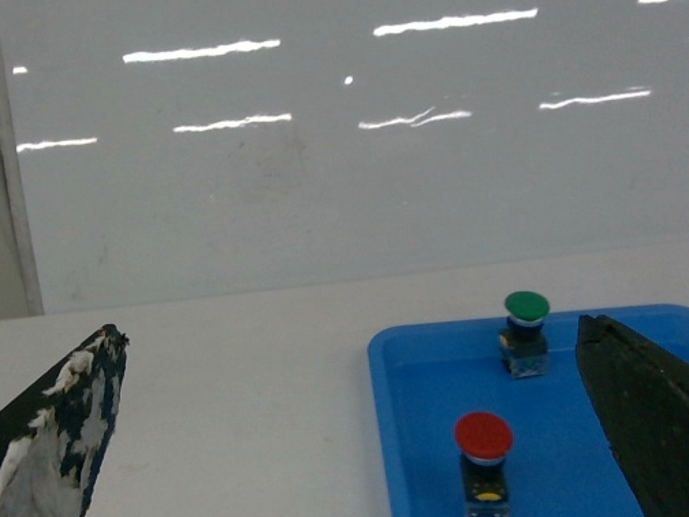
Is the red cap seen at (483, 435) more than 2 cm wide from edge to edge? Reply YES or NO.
YES
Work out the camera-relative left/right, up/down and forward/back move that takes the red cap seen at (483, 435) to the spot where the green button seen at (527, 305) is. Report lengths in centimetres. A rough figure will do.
Right 7 cm; up 7 cm; forward 12 cm
